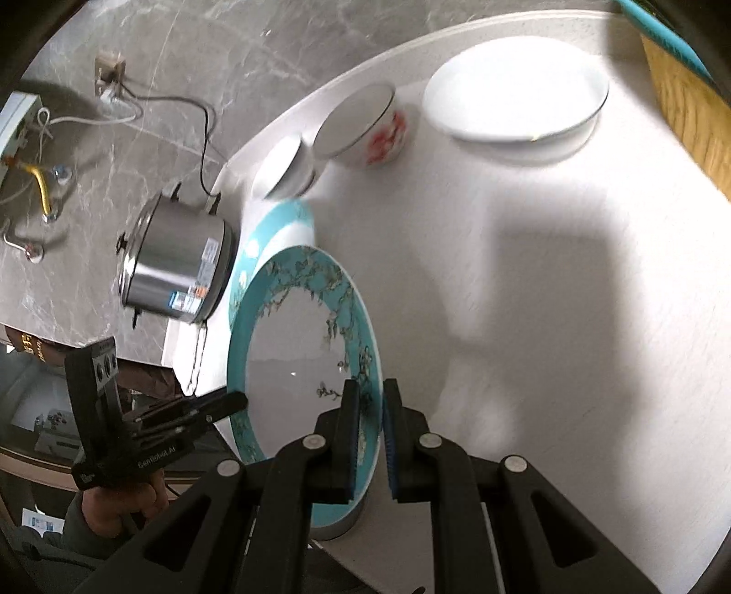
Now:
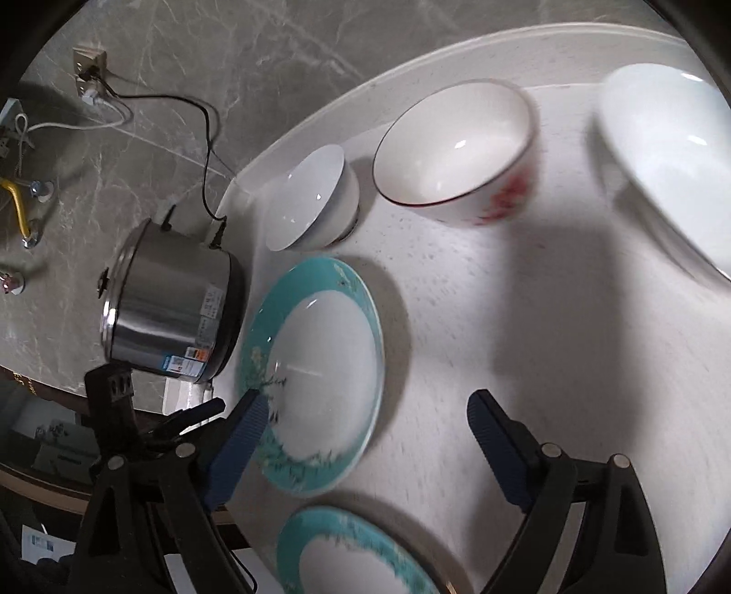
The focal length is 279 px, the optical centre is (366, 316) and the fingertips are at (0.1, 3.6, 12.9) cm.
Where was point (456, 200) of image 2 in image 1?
[350, 148]
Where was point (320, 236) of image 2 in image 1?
[286, 188]
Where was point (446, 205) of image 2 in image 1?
[347, 153]
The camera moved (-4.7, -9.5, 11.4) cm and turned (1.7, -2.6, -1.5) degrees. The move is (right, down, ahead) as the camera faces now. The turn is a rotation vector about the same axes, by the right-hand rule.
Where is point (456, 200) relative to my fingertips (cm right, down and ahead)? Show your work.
Match in image 1: (350, 148)
Lens distortion: too large to triangulate
Depth: about 11.9 cm
Right of the camera: about 4.2 cm
Down from the camera: about -5.4 cm
Offset = (right, down, depth) - fingertips = (4.2, -5.4, 11.9) - (0.1, 3.6, 12.9) = (4.1, -9.0, -1.0) cm
Between the fingers? no
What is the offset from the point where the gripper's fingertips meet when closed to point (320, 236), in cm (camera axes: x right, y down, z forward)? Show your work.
Match in image 1: (286, 188)
Lens distortion: too large to triangulate
Depth: about 22.7 cm
Right of the camera: about -3.9 cm
Down from the camera: about -6.8 cm
Offset = (right, down, depth) - fingertips = (-3.9, -6.8, 22.7) - (0.1, 3.6, 12.9) = (-4.0, -10.4, 9.8) cm
Between the fingers? no
